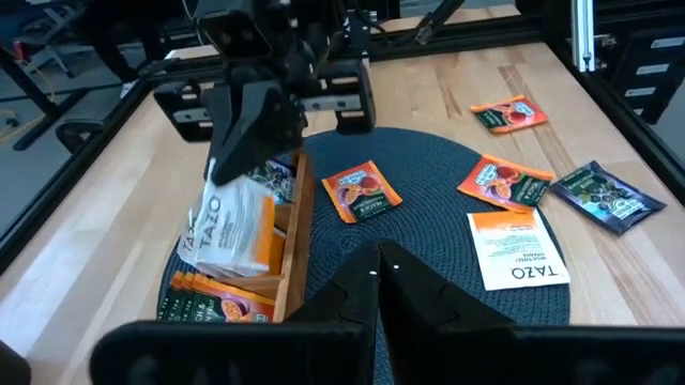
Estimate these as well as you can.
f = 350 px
Of the point at x=451, y=74 and the point at x=115, y=92, the lower depth value goes to the point at x=451, y=74.
From the lens, the point at x=145, y=180 is about 46.8cm away.
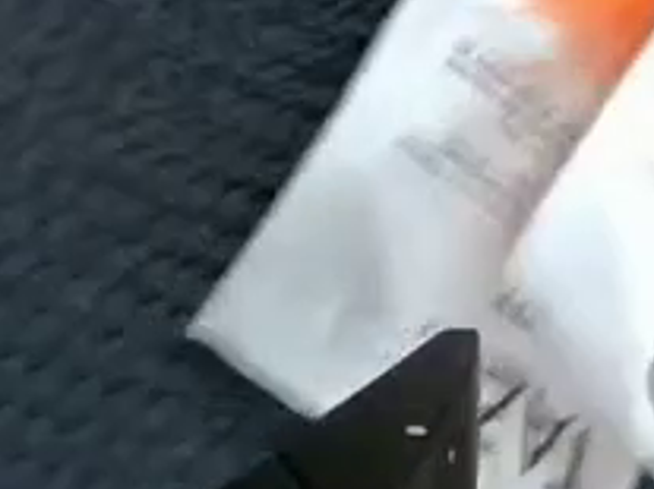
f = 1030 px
From the lens, the point at x=289, y=105 is about 12.6cm away.
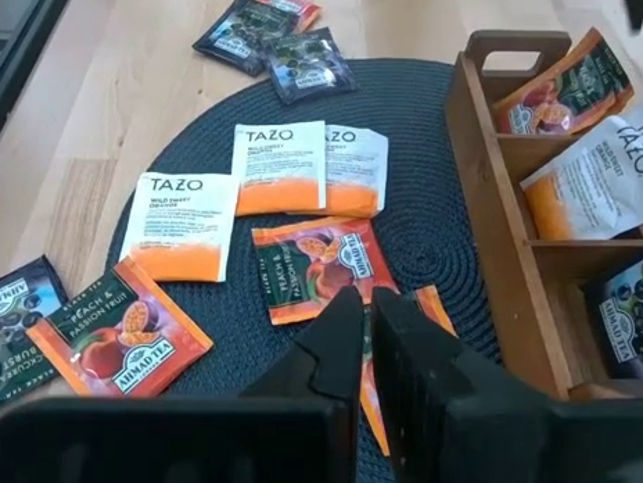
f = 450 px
From the lens, the point at x=132, y=425 is about 3.4cm away.
